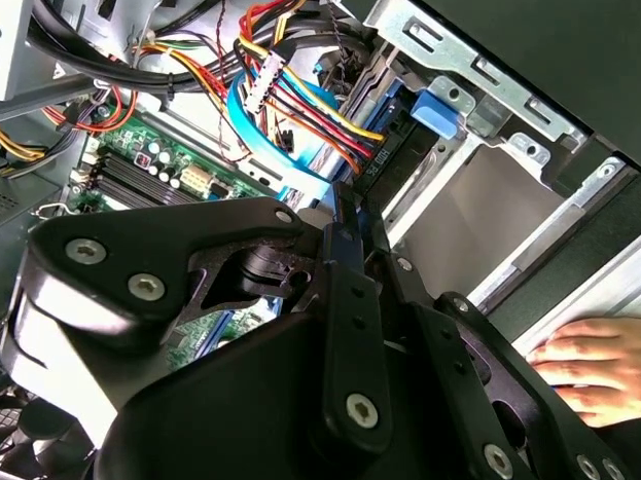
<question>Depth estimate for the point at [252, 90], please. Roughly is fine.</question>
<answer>roughly 5 inches</answer>
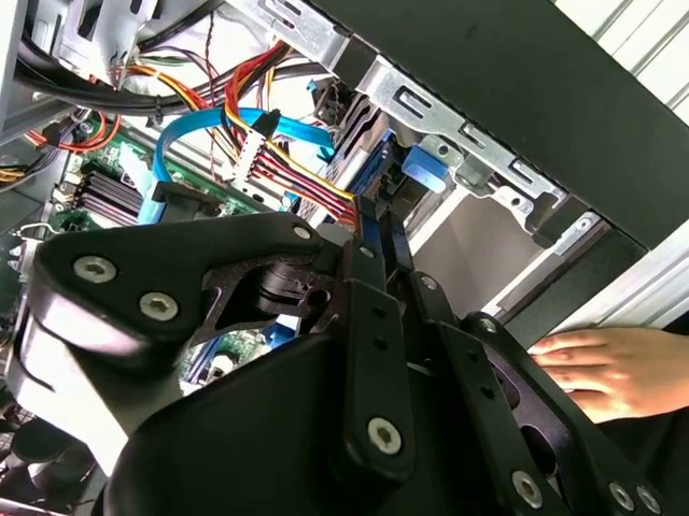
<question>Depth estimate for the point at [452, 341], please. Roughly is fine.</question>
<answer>roughly 4 inches</answer>
